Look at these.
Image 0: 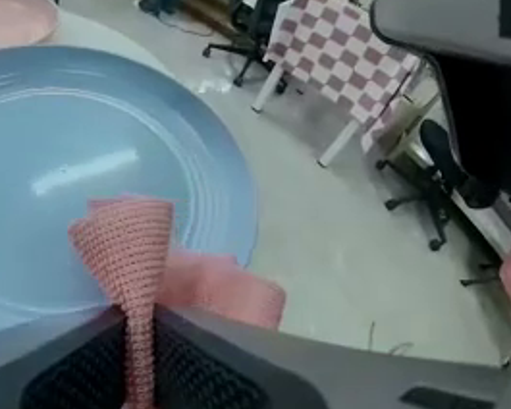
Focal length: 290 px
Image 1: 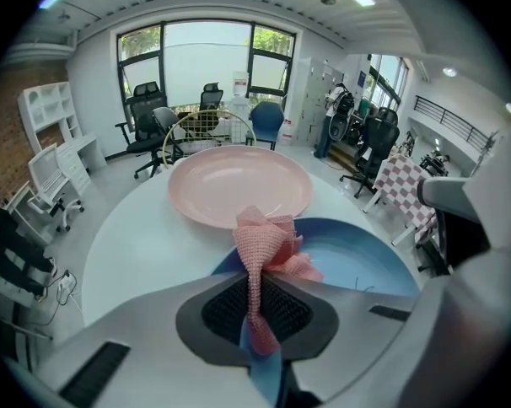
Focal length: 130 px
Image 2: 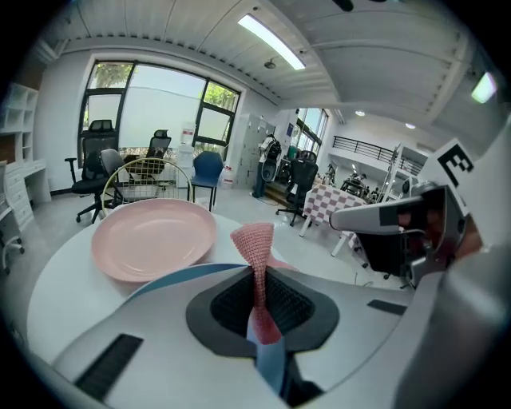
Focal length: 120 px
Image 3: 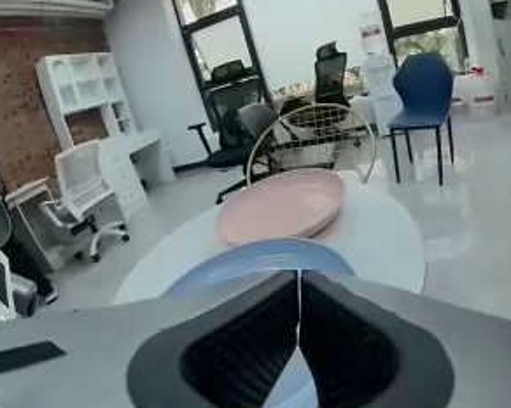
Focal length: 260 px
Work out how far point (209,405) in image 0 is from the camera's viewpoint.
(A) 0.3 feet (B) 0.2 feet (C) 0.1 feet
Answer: A
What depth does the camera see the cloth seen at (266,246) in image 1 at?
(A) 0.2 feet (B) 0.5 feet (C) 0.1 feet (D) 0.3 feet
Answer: D
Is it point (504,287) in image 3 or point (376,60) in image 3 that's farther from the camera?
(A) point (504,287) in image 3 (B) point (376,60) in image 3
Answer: B
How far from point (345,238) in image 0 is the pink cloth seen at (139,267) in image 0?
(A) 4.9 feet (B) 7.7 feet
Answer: A
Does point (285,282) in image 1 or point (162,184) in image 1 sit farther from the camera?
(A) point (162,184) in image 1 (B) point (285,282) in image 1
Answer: A
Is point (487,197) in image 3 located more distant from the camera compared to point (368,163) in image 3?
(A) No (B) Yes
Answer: A
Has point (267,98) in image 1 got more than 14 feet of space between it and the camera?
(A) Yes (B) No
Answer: B
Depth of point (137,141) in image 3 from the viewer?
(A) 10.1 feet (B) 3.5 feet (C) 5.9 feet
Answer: A
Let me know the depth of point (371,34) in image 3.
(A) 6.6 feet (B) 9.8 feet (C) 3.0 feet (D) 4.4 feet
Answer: A
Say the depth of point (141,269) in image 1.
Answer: 0.4 feet.
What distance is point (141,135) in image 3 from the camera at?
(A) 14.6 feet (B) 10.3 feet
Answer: B
